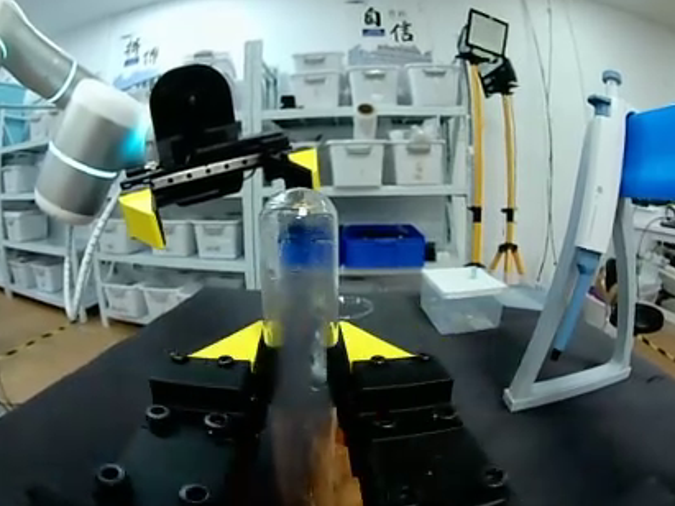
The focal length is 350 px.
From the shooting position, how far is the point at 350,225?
230.3 centimetres

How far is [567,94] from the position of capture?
2043mm

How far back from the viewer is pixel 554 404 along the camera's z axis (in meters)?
0.273

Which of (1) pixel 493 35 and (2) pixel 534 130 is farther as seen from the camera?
(2) pixel 534 130

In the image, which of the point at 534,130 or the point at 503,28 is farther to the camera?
the point at 534,130

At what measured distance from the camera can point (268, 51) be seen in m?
2.135

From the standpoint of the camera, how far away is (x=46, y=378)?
1278 mm

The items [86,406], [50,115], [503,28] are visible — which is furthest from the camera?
[50,115]

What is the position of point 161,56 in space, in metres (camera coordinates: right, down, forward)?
(-1.395, -1.536, 2.177)

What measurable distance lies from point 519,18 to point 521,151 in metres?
1.077

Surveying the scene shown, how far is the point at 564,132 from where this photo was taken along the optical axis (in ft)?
6.896

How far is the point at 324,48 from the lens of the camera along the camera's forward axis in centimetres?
211.2

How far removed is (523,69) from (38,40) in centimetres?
273.5

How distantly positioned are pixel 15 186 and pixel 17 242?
0.488 metres

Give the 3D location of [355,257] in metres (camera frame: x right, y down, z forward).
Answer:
(0.092, 0.021, 1.773)

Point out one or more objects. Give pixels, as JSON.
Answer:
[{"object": "test tube", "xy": [301, 262]}]

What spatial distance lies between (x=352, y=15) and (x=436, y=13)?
2.061 ft

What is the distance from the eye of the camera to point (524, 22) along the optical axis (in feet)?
6.404
